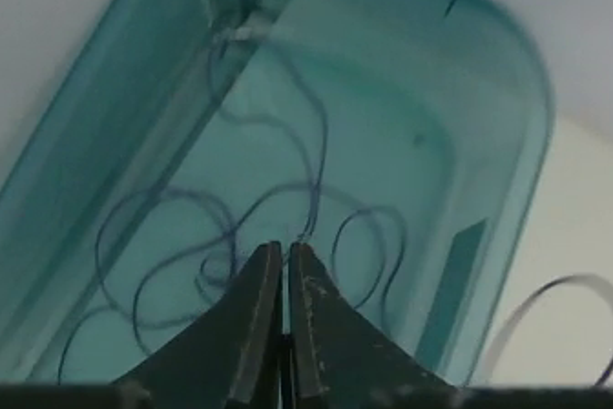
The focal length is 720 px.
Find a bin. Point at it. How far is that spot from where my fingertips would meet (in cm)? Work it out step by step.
Where the fingertips would meet: pixel (263, 269), depth ≈ 14.9 cm
Bin: pixel (508, 75), depth ≈ 42.0 cm
Ahead = object depth - fingertip depth = 42.0 - 14.9 = 27.1 cm
Right of the fingertips ≈ 14.2 cm
Down from the fingertips ≈ -8.3 cm
Straight-line distance = √(ahead² + right² + down²) = √(27.1² + 14.2² + (-8.3)²) = 31.7 cm
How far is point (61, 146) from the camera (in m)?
0.415
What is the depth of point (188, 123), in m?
0.491
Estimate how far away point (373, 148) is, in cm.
47.0
